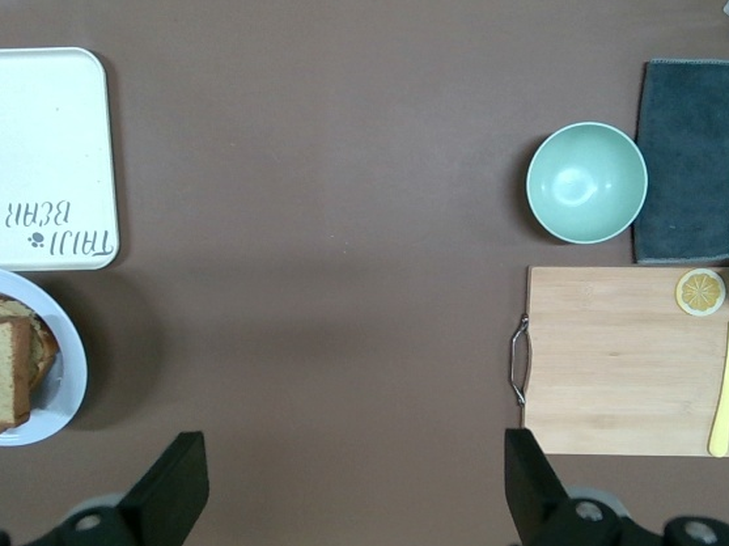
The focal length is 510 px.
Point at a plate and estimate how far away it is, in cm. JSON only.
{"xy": [56, 398], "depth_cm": 62.1}
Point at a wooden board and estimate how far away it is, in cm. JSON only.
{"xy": [627, 369], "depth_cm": 61.9}
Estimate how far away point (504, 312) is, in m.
0.62
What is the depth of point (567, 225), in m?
0.59
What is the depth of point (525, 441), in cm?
13.6
